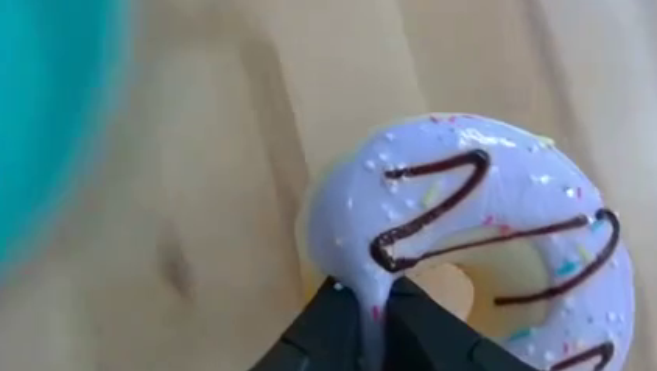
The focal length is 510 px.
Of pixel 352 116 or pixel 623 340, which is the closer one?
pixel 623 340

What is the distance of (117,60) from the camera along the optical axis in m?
0.155

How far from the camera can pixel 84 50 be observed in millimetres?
149

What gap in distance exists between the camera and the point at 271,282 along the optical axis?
152 mm

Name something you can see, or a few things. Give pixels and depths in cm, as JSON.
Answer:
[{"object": "donut", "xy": [486, 275], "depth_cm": 11.0}]

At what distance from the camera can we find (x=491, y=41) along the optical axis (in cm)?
17.1

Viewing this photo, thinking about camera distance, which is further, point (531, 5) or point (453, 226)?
point (531, 5)

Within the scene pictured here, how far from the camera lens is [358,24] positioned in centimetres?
16.6

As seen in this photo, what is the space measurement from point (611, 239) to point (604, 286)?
0.033ft

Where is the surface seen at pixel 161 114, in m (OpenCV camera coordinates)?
(-0.051, -0.021, 0.155)

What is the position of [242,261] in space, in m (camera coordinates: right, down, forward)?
(-0.026, 0.023, 0.152)

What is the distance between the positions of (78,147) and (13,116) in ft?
0.064

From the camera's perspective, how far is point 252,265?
0.153m

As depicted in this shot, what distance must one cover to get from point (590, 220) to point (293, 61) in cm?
9.9

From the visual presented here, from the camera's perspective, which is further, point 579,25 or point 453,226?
point 579,25

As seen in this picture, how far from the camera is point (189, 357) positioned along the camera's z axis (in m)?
0.147

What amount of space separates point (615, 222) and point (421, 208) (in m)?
0.046

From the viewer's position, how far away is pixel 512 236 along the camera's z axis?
0.335 feet
